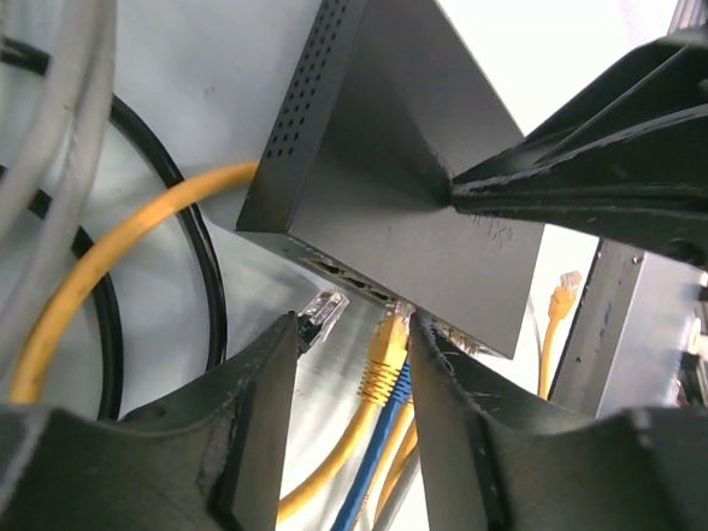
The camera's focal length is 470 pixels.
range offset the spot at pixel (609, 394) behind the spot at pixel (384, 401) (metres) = 0.299
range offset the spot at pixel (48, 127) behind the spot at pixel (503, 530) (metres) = 0.042
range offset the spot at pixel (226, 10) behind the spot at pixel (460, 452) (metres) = 0.061
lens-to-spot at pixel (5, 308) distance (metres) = 0.102
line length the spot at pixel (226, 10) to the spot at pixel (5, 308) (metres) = 0.098
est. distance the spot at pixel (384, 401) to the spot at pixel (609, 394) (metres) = 0.396
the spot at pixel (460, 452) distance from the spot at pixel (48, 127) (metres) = 0.109
